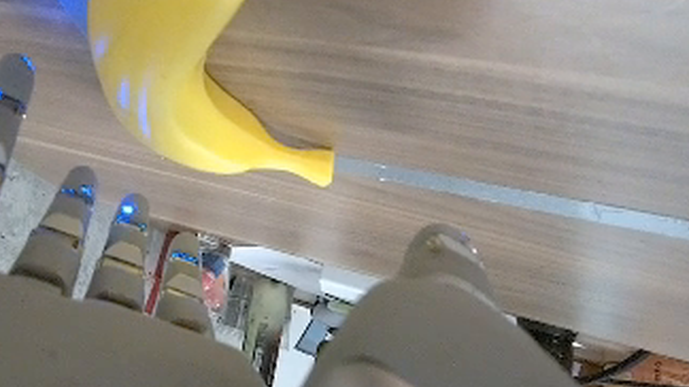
Looking at this photo, is the surface at (247, 73) or the surface at (258, 200) farther from where the picture was taken? surface at (258, 200)
Find the distance between the surface at (237, 145) and the camera. Answer in centimeters. Digits only. 19.2
If I'm looking through this camera, how far away is the surface at (381, 147)? Answer in centimeters. Digits only. 22.0
dist the surface at (381, 147) to the surface at (254, 307)? Answer in centimeters. Digits only. 77.6
